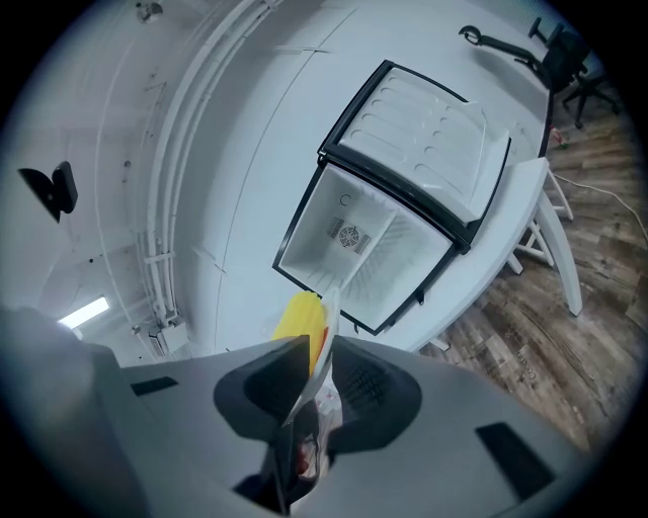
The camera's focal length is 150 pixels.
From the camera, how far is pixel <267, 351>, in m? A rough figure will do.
roughly 0.08 metres
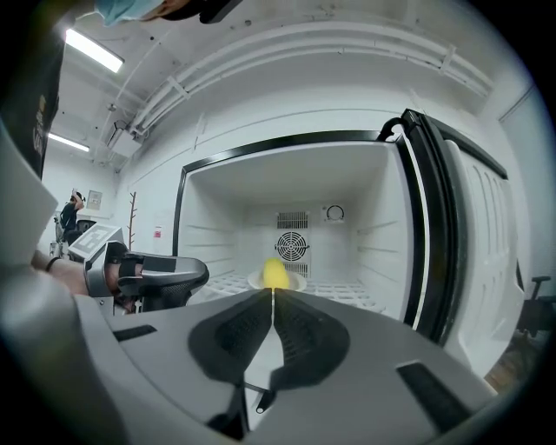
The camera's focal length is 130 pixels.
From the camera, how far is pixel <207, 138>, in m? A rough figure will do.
roughly 1.19 metres
